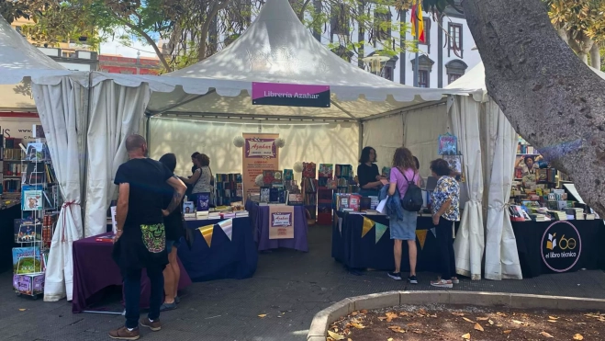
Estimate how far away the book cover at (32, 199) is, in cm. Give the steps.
Edge pixels: (32, 185), (32, 210)
Physical size ≈ 28.1 cm
Size in pixels = 210 - 185 = 25 px
Focal length ≈ 470 px
Distance = focal length × physical size / size in pixels = 470 × 28.1 / 25 = 528.3 cm
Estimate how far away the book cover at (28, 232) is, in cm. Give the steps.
Edge pixels: (14, 231), (41, 231)
Physical size ≈ 30.5 cm
Size in pixels = 41 - 14 = 27 px
Distance = focal length × physical size / size in pixels = 470 × 30.5 / 27 = 530.9 cm
